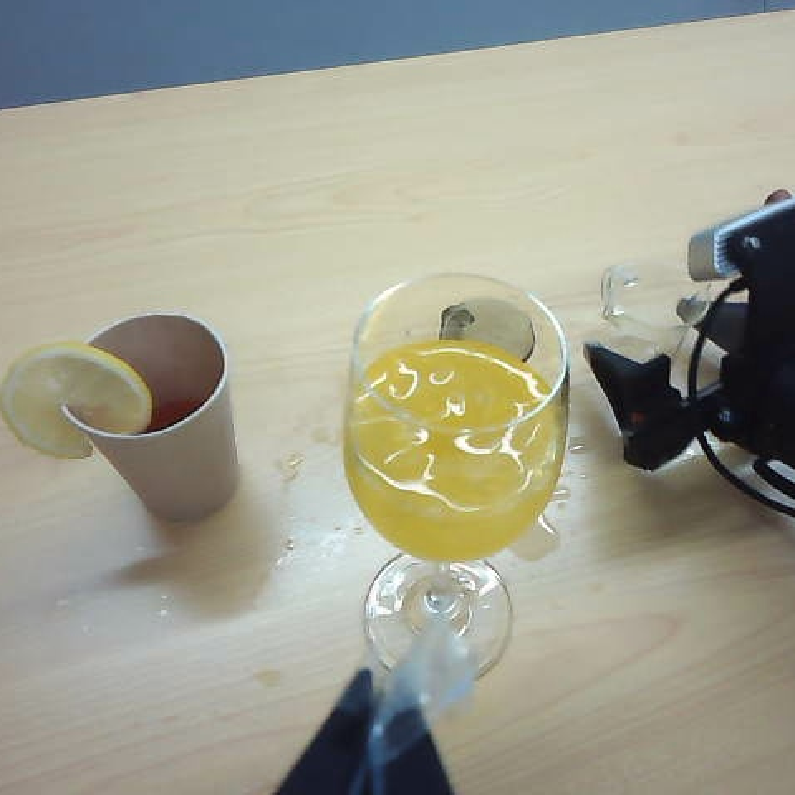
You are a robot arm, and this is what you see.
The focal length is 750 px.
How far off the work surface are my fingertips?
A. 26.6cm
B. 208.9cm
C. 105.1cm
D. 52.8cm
A
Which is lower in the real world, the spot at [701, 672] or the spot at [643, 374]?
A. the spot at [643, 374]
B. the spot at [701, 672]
B
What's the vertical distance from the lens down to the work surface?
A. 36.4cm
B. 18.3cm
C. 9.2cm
A
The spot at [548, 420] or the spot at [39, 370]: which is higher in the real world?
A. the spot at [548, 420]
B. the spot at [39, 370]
A
